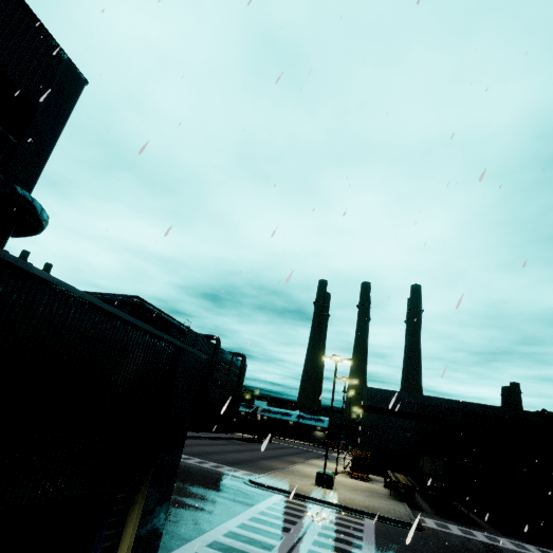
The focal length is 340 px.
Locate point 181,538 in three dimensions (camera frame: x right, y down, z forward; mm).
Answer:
(-3210, 8859, 10562)

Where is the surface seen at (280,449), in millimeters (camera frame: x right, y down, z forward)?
(527, 30117, 55808)

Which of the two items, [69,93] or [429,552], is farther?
[429,552]

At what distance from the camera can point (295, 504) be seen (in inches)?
735

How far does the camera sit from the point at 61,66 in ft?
41.3

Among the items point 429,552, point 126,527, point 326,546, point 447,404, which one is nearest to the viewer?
point 126,527

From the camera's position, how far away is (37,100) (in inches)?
465

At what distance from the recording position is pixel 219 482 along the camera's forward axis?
66.7 ft

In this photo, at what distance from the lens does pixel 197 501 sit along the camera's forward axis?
15189mm

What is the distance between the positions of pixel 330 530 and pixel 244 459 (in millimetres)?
21082

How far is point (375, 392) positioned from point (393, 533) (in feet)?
99.8

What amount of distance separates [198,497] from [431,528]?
1461 cm

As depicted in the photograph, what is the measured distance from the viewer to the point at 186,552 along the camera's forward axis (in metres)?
9.64

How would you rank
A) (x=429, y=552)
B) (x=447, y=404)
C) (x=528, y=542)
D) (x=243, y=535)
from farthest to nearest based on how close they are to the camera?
(x=447, y=404), (x=528, y=542), (x=429, y=552), (x=243, y=535)

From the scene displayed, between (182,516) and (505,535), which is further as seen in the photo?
(505,535)

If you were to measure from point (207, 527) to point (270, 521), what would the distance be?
3.61 meters

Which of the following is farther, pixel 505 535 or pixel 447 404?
pixel 447 404

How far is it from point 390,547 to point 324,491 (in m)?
9.72

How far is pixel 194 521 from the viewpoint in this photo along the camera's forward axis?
12.4 metres

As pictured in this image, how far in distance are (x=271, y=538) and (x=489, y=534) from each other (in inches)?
717

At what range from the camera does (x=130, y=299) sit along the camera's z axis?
38.5 metres

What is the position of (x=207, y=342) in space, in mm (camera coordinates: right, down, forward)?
(-12129, 11935, 57423)

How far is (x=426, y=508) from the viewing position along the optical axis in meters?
27.1
